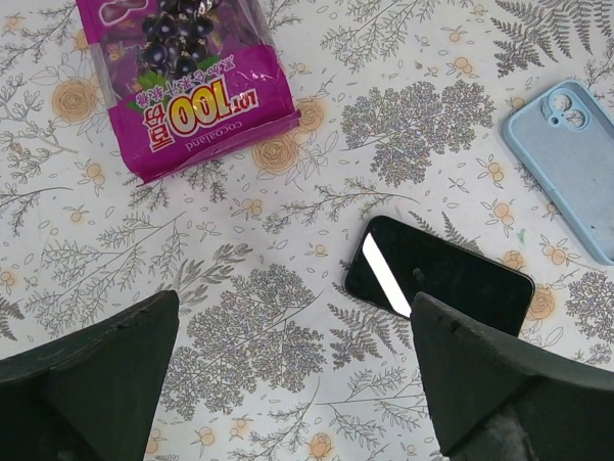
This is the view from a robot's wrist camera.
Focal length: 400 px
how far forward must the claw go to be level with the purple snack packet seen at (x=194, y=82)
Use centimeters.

Roughly 18cm.

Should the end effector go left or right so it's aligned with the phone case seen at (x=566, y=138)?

Right.

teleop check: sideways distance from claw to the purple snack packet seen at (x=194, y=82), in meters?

0.07m left.

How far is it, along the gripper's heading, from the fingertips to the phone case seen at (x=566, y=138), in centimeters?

Roughly 21cm.

